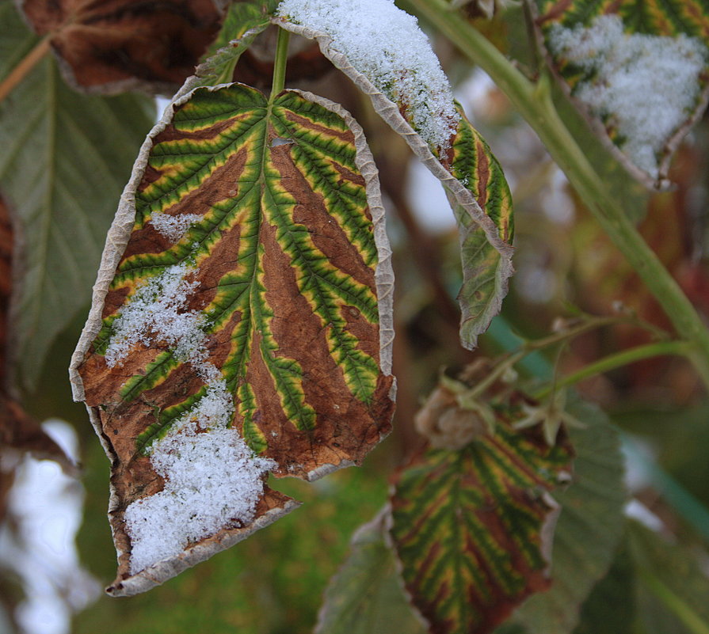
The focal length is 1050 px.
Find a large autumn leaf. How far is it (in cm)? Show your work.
Position in the image: (234, 321)
Edge pixels: (179, 571), (290, 92)
Size in the image = sqrt((290 - 179)^2 + (571 - 92)^2) = 492 px
Physical size: about 7.8 cm
Depth = focal length * physical size / size in the image = 1050 * 7.8 / 492 = 16.6 cm
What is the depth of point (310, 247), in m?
0.17
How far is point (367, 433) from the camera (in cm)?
16.3
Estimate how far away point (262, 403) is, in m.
0.17
